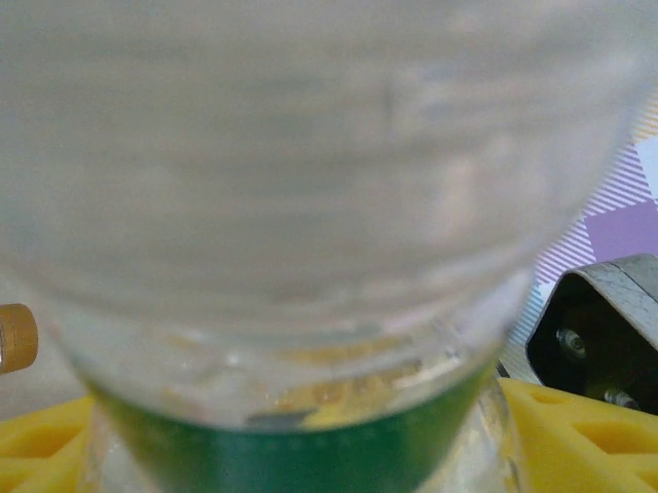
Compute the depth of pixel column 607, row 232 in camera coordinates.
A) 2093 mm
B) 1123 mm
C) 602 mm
C)

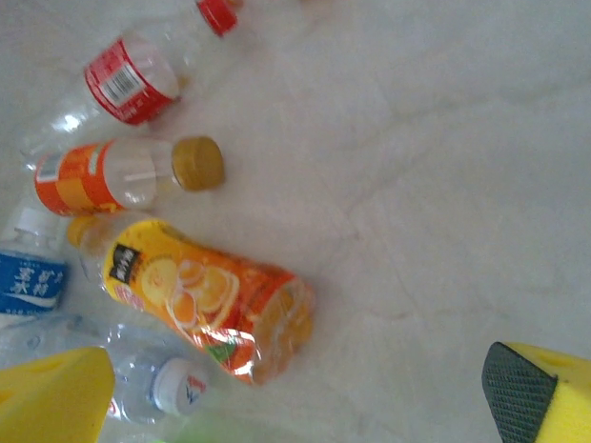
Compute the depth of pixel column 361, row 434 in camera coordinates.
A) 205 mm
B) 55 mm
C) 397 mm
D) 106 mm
A)

